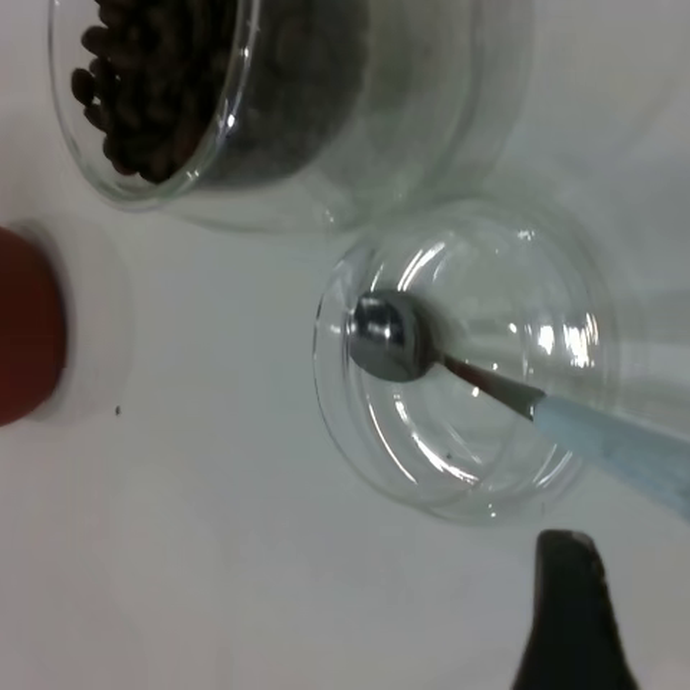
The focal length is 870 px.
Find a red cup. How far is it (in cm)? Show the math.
Pixel: (15, 309)
Edges: (15, 235), (15, 420)
Apparent size = 420 − 235 = 185 px
Actual size ≈ 8.1 cm
Distance = focal length × actual size / apparent size = 870 × 8.1 / 185 = 38.1 cm
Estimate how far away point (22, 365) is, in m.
0.371
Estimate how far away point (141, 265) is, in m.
0.345
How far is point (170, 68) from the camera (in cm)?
20.8
